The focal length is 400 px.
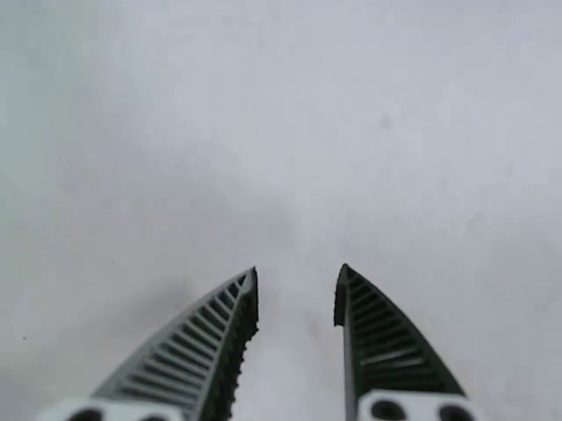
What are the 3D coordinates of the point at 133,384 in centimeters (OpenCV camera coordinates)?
(-3.0, 3.5, 8.0)

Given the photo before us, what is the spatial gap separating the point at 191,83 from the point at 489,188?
12.4cm

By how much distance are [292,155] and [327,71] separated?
37 mm

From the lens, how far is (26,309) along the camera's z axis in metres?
0.141

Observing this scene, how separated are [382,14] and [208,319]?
13.8cm

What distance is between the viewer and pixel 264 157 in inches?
6.02

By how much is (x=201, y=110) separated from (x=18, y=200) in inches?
2.93

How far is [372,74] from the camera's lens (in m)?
0.160

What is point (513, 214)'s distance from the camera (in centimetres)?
15.7

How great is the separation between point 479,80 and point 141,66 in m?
0.135

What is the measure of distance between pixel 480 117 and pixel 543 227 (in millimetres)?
50

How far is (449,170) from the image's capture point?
15.7 centimetres

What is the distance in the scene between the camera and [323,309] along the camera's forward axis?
0.148 metres

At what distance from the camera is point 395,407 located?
0.073 metres

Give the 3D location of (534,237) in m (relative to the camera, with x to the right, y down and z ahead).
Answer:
(0.099, 0.010, 0.156)

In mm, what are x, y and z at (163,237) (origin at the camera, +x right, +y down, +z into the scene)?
(-43, 9, 147)

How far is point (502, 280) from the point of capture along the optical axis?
0.153m

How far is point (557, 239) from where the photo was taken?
15.7 centimetres
